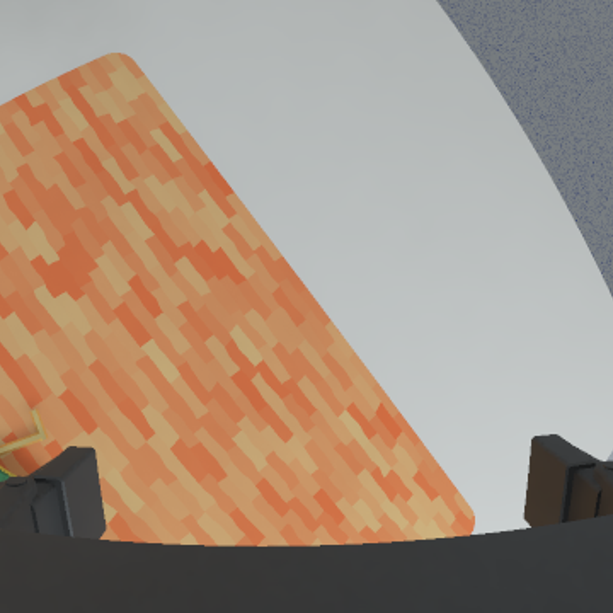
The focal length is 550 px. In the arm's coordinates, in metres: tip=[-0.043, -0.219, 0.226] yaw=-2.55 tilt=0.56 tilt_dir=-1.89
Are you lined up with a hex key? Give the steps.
Hex key: at (16, 443)
Going straight down, the gripper lands at: (149, 461)
Gap right in the picture ≈ -0.081 m
Gap up in the picture ≈ 0.009 m
Picture right, in the arm's axes = (cos(yaw), sin(yaw)) = (cos(-2.55), sin(-2.55)) = (-0.830, -0.558)
Picture up, in the arm's axes = (-sin(yaw), cos(yaw)) = (0.558, -0.830)
Move = gap right × picture right + gap up × picture up = -0.081 × (-0.830, -0.558) + 0.009 × (0.558, -0.830) = (0.072, 0.038) m
Goal = tip + move = (-0.043, -0.219) + (0.072, 0.038) = (0.029, -0.181) m
Length of the move = √(0.072² + 0.038²) = 0.081 m
Lined up (within 0.02 m)? 0.081 ≥ 0.02, so no
